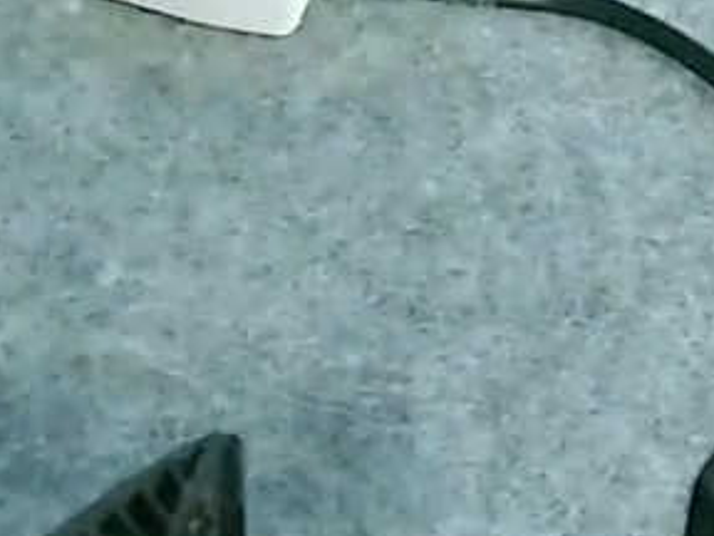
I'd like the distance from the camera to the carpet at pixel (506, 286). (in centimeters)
19.0 centimeters.
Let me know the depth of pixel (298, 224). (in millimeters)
187 millimeters.
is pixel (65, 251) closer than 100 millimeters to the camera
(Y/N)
N.
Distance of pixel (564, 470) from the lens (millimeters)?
179 millimeters.
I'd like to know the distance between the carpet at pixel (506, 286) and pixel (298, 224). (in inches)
1.5 inches.
